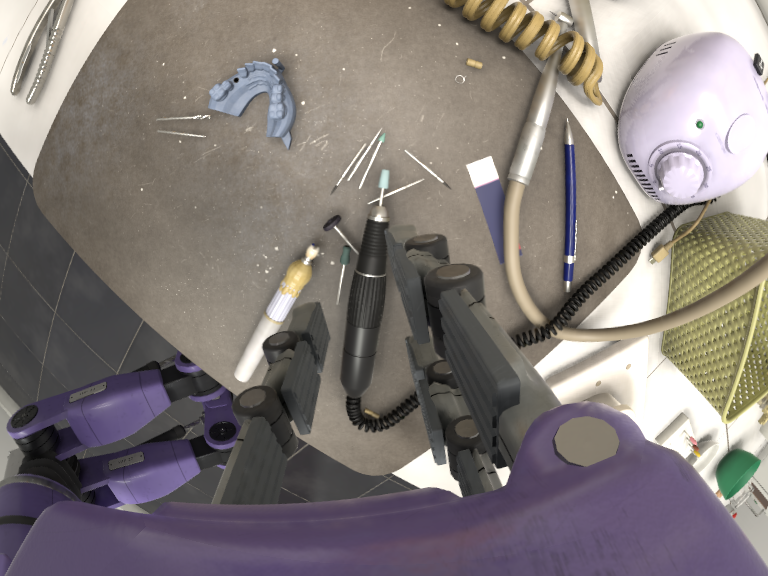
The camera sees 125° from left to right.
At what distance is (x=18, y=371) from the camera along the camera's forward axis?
115.2 cm

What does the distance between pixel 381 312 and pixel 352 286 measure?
0.093 feet

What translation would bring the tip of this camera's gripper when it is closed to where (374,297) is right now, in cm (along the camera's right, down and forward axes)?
(0.3, -1.2, 10.1)

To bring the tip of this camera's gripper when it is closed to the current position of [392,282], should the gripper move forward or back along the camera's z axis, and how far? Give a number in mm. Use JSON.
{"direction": "forward", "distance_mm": 125}

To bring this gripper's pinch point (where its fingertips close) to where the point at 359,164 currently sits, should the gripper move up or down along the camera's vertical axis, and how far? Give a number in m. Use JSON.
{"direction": "up", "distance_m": 0.105}

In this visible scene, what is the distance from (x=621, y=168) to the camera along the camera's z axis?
0.806ft

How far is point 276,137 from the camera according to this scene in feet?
0.743

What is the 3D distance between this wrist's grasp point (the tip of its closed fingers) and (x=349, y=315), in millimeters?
112

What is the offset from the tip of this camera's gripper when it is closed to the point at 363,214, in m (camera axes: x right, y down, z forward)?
(-0.006, -0.072, 0.105)

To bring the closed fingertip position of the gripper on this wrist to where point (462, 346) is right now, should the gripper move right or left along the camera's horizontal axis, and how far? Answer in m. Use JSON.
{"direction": "right", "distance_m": 0.023}

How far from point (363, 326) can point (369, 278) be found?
3.6 centimetres

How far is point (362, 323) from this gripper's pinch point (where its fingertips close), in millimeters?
107

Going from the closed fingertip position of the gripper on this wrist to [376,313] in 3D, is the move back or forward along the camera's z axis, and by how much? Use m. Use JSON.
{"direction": "forward", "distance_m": 0.107}

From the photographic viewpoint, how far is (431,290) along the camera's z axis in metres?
0.083

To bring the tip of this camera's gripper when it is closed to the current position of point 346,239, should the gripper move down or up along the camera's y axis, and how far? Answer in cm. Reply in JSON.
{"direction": "up", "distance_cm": 5.4}

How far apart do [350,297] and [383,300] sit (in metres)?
0.024

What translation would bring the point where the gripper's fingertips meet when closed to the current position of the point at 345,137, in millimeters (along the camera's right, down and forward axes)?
(-18, -124, 84)

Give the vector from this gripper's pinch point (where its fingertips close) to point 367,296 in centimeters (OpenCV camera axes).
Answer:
(-0.2, -1.3, 10.0)

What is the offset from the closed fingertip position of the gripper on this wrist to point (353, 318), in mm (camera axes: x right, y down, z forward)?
(-13, 3, 108)

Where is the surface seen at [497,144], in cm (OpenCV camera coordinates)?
(8.3, -10.5, 23.6)
